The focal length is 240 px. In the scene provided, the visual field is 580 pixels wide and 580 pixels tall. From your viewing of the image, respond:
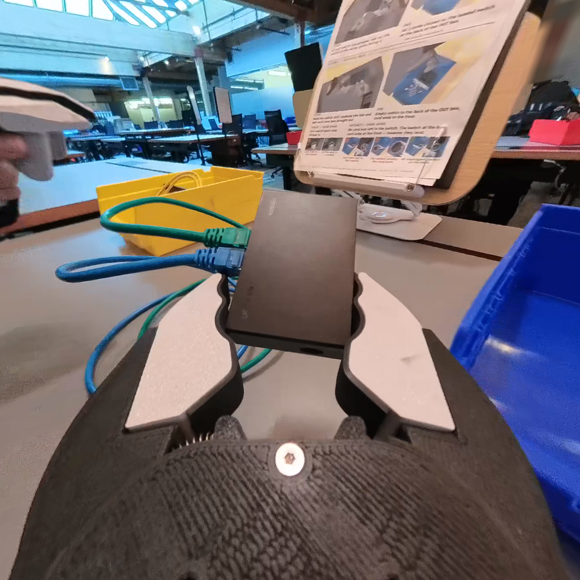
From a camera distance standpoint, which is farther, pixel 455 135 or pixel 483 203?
pixel 483 203

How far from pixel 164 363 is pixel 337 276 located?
7.5 cm

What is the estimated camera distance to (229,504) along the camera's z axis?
0.044m

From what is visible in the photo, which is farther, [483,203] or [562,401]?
[483,203]

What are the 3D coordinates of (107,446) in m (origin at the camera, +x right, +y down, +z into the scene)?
(-0.042, 0.036, 0.056)

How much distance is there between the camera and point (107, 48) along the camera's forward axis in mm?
4878

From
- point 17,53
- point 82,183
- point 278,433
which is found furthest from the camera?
point 17,53

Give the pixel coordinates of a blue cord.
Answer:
[131, 266]

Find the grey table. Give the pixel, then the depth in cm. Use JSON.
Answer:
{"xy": [62, 314], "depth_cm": 32.2}

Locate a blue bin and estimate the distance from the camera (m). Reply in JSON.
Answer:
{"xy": [517, 314], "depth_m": 0.279}

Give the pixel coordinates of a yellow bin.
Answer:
[189,198]

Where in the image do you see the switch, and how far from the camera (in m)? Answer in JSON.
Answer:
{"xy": [295, 270], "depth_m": 0.112}

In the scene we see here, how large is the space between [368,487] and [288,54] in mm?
2308

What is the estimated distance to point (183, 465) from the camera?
4.9 centimetres

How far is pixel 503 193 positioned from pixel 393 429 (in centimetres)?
206.8

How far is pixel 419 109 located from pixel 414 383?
45.7cm

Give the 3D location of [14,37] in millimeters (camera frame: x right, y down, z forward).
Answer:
(-4831, -4434, 4269)

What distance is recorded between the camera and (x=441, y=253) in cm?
40.5

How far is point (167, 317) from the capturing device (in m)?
0.094

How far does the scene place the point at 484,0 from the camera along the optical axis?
1.061 feet

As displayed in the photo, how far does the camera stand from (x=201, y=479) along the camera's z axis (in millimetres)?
47

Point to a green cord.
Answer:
[175,230]

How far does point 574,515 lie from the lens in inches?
4.44
